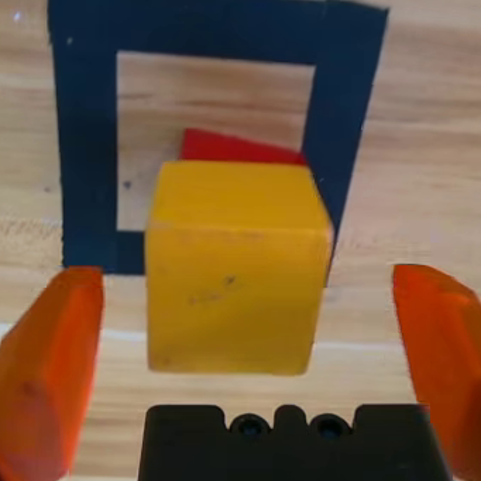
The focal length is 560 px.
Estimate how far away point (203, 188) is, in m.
0.126
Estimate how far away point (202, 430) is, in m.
0.078
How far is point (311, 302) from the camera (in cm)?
12.4
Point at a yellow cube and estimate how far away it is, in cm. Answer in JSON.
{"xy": [237, 232], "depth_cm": 11.4}
